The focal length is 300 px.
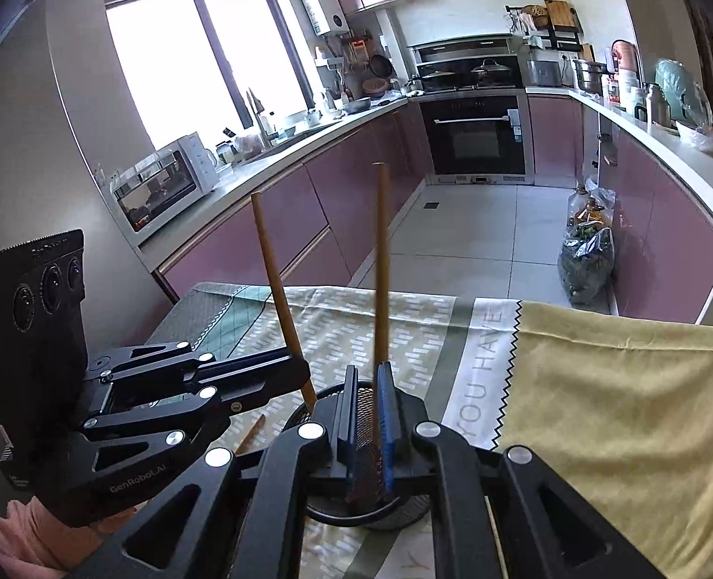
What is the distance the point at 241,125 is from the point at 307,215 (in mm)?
977

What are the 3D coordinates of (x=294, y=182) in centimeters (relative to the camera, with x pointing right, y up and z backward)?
(-24.8, 42.8, -112.0)

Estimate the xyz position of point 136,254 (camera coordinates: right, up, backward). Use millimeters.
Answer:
(-519, 88, -561)

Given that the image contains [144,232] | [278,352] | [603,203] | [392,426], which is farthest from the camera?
[603,203]

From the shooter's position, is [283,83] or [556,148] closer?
[556,148]

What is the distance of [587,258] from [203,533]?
1315 millimetres

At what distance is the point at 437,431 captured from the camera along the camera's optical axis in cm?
7.7

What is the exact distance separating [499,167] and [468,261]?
1071 mm

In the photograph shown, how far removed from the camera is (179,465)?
7.8cm

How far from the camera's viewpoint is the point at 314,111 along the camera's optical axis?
191.7 centimetres

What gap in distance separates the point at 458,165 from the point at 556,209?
2.860 ft

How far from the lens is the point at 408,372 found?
282 mm

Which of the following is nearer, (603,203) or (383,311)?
(383,311)

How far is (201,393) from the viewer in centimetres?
10.9

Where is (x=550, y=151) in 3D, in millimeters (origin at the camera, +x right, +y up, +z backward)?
(1427, 1040, -1689)

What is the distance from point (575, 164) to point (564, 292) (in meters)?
1.285

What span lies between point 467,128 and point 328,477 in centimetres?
239.4

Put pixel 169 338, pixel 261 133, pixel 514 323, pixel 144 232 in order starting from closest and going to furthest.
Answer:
1. pixel 514 323
2. pixel 169 338
3. pixel 144 232
4. pixel 261 133

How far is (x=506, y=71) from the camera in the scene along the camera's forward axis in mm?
1563

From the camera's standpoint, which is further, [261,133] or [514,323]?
[261,133]

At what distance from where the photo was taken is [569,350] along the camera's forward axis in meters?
0.228

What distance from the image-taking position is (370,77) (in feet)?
7.329

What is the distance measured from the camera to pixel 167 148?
0.784 m
